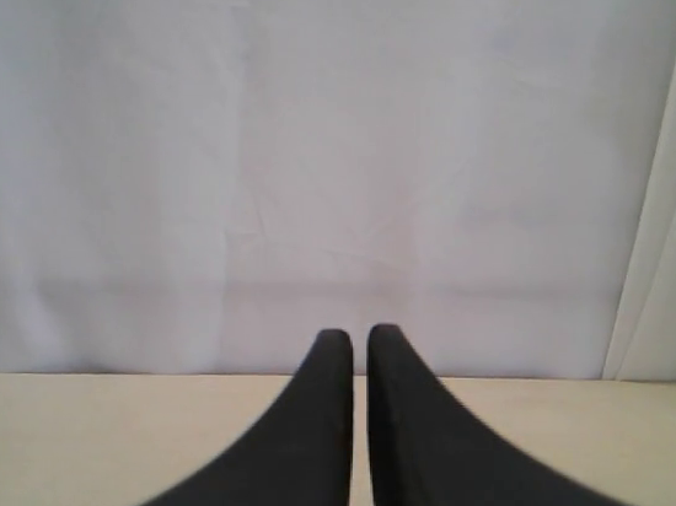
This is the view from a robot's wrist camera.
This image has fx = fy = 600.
Seen from the camera, which is farther off, the point at [409, 485] or the point at [267, 243]?
=> the point at [267, 243]
Can you tell how far the point at [295, 237] is from the camera? A rough figure will do. Spell it out.
=> seventy-two centimetres
Is the point at [411, 380] set back farther from the camera than the point at [154, 416]? Return a boolean.
=> false
Let me know the depth of the point at [119, 33]. A rough figure will do. Spell it out.
=> sixty-five centimetres
Looking at this photo, what's the depth of the point at [236, 284]? A rough figure will do. Spell it out.
=> seventy-four centimetres
distance the point at [409, 485] and the point at [295, 237]
A rough figure will do. Spell it out.
=> sixty-six centimetres
